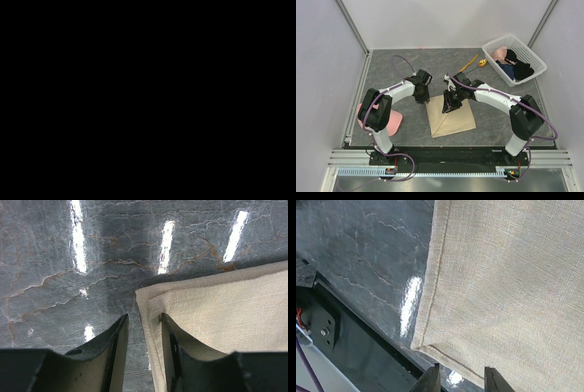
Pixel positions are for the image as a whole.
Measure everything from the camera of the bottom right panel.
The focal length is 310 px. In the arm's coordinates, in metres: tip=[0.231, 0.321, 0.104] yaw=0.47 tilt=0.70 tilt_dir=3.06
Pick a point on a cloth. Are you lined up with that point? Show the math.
Cloth: pixel (572, 257)
Spot straight below the gripper: (540, 306)
Error right in the image ≈ 0.016 m
Error up in the image ≈ 0.037 m
Image right, in the arm's axes = (cos(yaw), sin(yaw)) = (cos(0.47), sin(0.47)) = (0.892, 0.453)
Image up, in the arm's axes = (-sin(yaw), cos(yaw)) = (-0.453, 0.892)
Move = error right × image right + error up × image up = 0.016 × (0.892, 0.453) + 0.037 × (-0.453, 0.892) = (-0.002, 0.040) m
Goal = tip + move = (0.231, 0.321) + (-0.002, 0.040) = (0.229, 0.361) m
Length of the move = √((-0.002)² + 0.040²) = 0.040 m
Lined up (within 0.02 m)? 0.040 ≥ 0.02, so no
